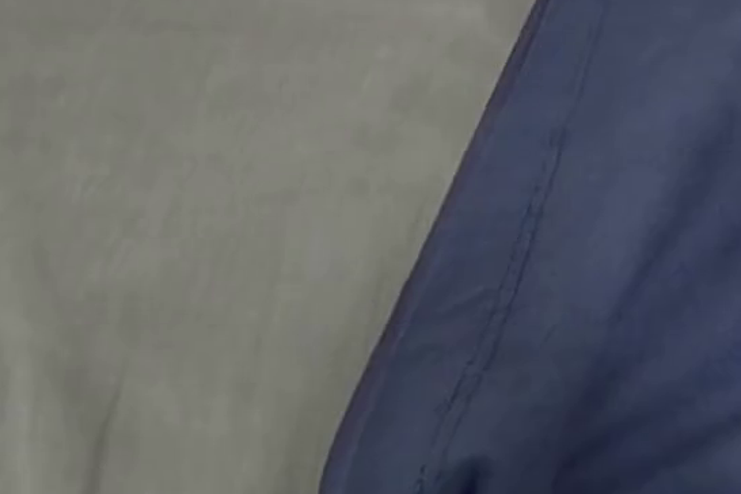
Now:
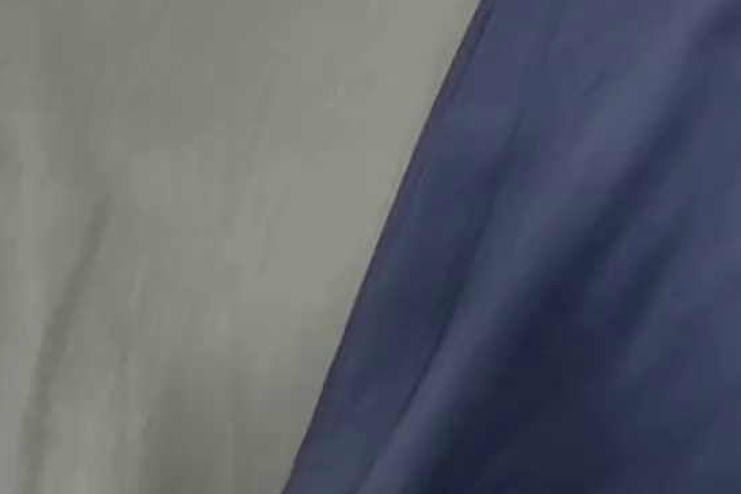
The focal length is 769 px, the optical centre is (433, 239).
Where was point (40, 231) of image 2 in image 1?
[33, 444]
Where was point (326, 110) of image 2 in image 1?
[332, 307]
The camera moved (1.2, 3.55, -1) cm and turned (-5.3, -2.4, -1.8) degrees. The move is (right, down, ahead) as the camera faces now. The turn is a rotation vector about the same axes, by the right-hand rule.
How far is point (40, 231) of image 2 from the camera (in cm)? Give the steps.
In image 1: (33, 444)
Lens distortion: too large to triangulate
Estimated depth ≈ 19.6 cm
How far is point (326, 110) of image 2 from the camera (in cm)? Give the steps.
In image 1: (332, 307)
Lens distortion: small
Without the rotation = (332, 307) rotated by (5.3, 2.4, 1.8) degrees = (364, 233)
Shift in y = 233 - 110 = 123 px
Pixels from centre = 233 - 239 = -6 px
Depth = (focal length * move down - pixels from centre * move ahead) / shift = (769 * 3.55 - (-6) * (-1)) / 123 = (2729.95 - 6) / 123 = 2723.95 / 123 = 22.1 cm
